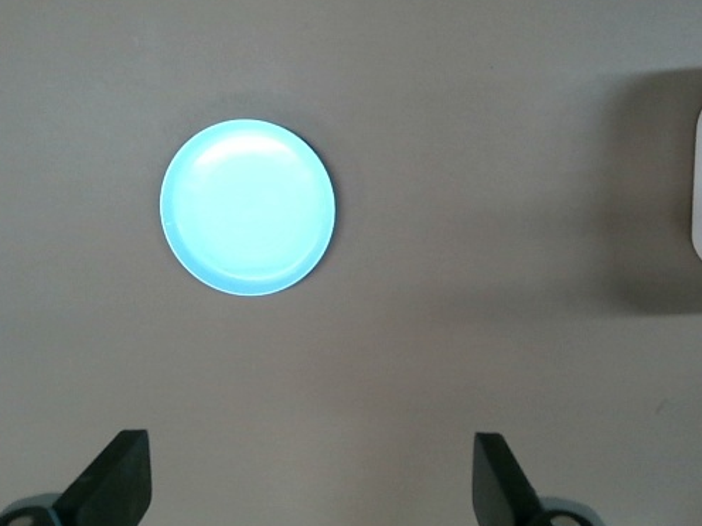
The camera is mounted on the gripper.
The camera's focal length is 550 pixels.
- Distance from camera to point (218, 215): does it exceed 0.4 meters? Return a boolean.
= true
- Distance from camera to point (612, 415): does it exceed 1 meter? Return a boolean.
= false
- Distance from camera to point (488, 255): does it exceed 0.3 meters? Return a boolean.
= true
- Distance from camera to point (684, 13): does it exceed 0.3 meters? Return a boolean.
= true
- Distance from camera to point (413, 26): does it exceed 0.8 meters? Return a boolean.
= false
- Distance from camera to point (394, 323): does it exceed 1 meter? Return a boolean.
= false
